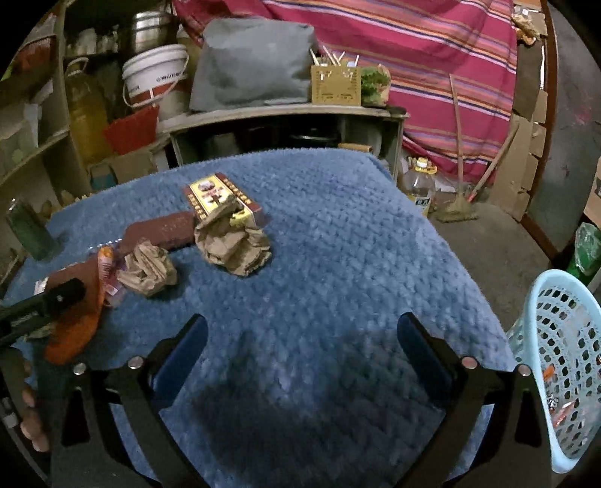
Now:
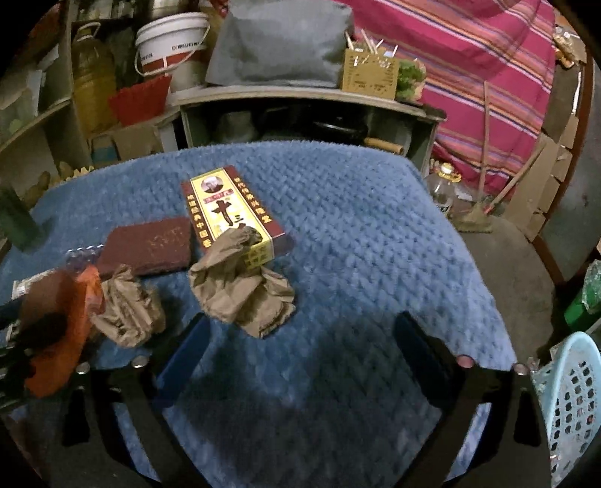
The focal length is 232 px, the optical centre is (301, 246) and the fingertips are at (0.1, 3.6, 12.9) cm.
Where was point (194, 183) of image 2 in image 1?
[192, 186]
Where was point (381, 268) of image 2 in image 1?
[337, 225]
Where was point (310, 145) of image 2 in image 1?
[283, 152]
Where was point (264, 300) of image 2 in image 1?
[248, 250]
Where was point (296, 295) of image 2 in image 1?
[271, 246]
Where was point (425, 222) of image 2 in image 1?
[376, 192]
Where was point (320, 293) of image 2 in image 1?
[291, 246]
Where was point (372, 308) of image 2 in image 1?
[330, 251]
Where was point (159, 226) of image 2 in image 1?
[167, 218]
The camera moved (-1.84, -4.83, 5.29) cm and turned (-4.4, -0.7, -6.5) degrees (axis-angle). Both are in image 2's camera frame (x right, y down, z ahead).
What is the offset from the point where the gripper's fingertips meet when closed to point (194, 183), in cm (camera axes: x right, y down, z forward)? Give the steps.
In image 1: (192, 186)
Lens distortion: too large to triangulate
Depth by eye ~ 20.6 cm
Right of the camera ~ -10.6 cm
Down from the camera ~ -6.3 cm
Offset = (right, down, depth) - fingertips = (-10.6, -6.3, 20.6) - (0.1, 3.6, 12.9) = (-10.7, -9.9, 7.7) cm
Would closing now pinch that exact spot? no
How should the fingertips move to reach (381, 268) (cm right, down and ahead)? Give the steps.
In image 1: (337, 225)
Lens distortion: small
With the camera's turn undone = (337, 225) rotated by (4.4, 0.7, 6.5) degrees = (343, 211)
Shift in y = 211 - 268 = -57 px
Pixels from centre = 211 - 246 = -35 px
Depth = (focal length * move down - pixels from centre * move ahead) / shift = (232 * (-4.83) - (-35) * 5.29) / (-57) = (-1120.56 - (-185.15)) / (-57) = -935.41 / (-57) = 16.4 cm
Right of the camera ~ 5.9 cm
Down from the camera ~ 1.6 cm
Offset = (right, down, depth) - fingertips = (5.9, 1.6, 16.4) - (0.1, 3.6, 12.9) = (5.8, -2.0, 3.5) cm
Would closing now pinch that exact spot? no
